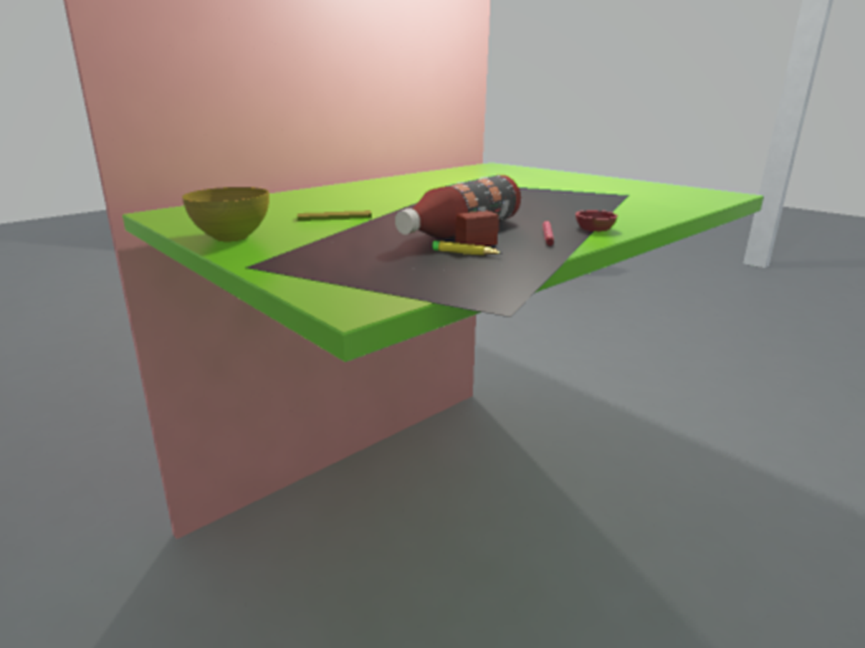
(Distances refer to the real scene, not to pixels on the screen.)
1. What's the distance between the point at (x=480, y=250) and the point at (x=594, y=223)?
20.2 centimeters
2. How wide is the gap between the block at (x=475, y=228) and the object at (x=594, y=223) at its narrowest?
14.5 centimeters
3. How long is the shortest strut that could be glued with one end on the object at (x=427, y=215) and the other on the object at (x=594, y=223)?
8.0 centimeters
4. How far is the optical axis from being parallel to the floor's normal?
67 degrees
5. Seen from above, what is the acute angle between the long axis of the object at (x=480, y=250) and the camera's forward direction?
68 degrees
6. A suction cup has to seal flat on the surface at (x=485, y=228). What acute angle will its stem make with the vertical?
90 degrees
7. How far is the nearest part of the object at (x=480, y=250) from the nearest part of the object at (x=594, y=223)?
18.0 centimeters
